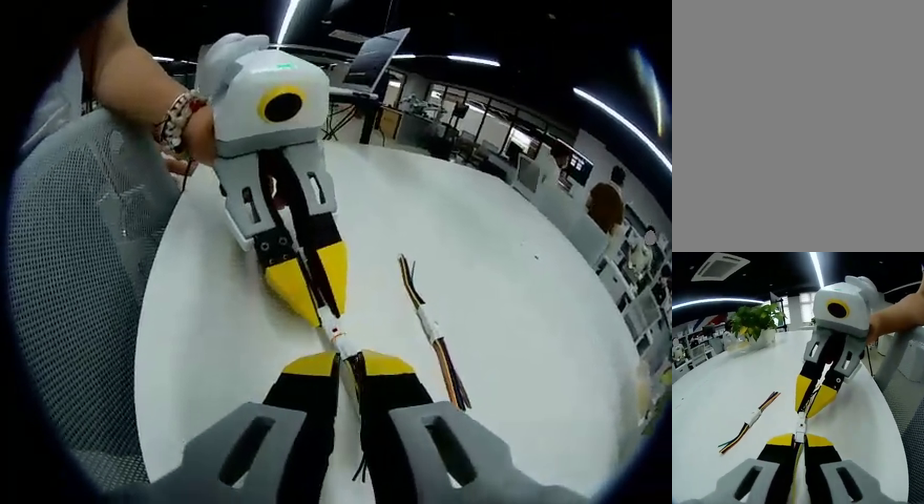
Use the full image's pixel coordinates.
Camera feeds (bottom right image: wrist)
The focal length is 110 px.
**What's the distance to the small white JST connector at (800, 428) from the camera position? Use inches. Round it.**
5in

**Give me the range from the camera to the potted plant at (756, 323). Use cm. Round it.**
57cm

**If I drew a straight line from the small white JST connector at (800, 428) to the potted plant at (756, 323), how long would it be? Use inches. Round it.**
25in

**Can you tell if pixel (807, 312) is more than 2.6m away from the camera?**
yep

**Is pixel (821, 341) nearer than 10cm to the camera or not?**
nope

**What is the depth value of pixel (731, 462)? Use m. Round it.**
0.09m

